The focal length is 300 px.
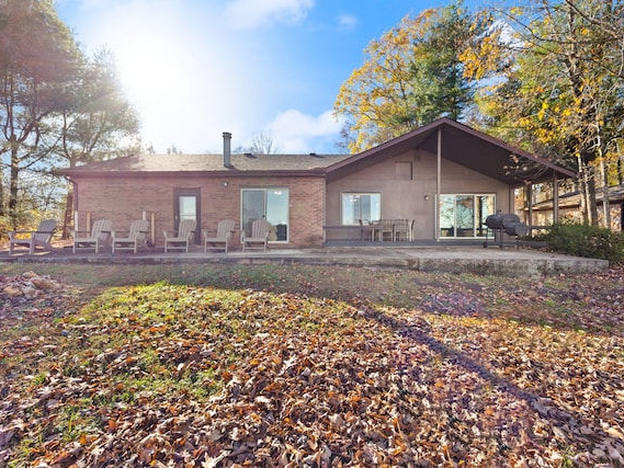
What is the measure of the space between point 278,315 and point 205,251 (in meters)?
5.52

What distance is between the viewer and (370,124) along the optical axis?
61.1 feet

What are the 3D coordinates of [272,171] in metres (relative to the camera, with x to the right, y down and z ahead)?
(-1.22, -1.96, 9.55)

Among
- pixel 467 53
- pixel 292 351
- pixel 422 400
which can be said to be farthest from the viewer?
pixel 467 53

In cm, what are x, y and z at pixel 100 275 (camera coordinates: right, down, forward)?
(-418, 83, 612)

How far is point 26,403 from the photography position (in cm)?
226

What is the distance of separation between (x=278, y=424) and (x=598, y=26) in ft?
28.1

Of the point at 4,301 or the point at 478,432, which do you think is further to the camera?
the point at 4,301

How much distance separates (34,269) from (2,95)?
1388cm

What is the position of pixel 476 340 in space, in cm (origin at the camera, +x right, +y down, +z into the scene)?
(192, 124, 346)

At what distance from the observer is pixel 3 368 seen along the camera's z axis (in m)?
2.67

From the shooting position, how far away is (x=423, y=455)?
74.0 inches

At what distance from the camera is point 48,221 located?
28.8 ft

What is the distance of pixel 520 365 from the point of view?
2901 mm

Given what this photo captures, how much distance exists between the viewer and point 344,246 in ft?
31.7

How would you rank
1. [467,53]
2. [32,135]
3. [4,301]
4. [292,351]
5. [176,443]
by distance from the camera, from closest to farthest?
[176,443], [292,351], [4,301], [467,53], [32,135]

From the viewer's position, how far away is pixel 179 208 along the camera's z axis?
10.1m

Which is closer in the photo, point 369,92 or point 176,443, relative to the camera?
point 176,443

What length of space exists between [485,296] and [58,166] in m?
20.2

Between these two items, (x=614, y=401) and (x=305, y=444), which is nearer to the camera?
(x=305, y=444)

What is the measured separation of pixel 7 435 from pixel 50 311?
245 centimetres

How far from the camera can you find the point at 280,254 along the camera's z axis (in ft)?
25.1

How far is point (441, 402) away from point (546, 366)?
1391 millimetres
